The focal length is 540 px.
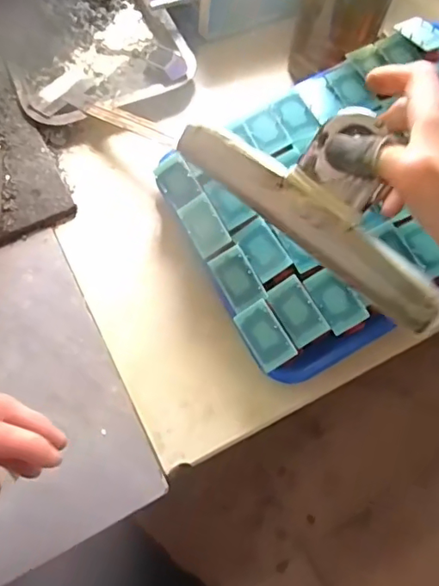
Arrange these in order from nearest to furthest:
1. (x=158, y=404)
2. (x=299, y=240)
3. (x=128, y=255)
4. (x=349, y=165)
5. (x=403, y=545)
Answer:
(x=349, y=165) < (x=299, y=240) < (x=158, y=404) < (x=128, y=255) < (x=403, y=545)

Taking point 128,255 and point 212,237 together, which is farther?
point 128,255

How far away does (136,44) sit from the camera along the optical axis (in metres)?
0.590

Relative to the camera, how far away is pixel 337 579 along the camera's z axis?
3.617 ft

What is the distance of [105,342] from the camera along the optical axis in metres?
0.462

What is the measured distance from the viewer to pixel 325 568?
1.120m

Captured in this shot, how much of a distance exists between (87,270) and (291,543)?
86.5 cm

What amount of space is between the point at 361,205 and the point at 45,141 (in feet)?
1.069

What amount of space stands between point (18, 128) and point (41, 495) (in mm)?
340

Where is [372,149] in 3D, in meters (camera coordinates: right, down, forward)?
(0.096, -0.091, 0.339)

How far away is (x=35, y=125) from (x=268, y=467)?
821 millimetres

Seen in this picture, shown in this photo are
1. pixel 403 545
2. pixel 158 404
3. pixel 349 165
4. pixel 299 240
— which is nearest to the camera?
pixel 349 165

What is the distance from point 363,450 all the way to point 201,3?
888 mm

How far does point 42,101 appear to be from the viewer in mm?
526

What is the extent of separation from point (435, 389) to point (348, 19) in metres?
0.755

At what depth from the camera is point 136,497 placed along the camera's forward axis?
0.423m

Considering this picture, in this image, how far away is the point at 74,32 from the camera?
1.899ft

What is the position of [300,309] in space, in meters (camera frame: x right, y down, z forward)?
(0.063, 0.012, 0.426)

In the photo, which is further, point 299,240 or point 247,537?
point 247,537

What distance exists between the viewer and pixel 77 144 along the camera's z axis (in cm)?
54.0

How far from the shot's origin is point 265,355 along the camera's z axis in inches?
16.66

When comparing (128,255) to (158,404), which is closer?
(158,404)

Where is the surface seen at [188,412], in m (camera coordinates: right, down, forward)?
(-0.026, 0.096, 0.447)
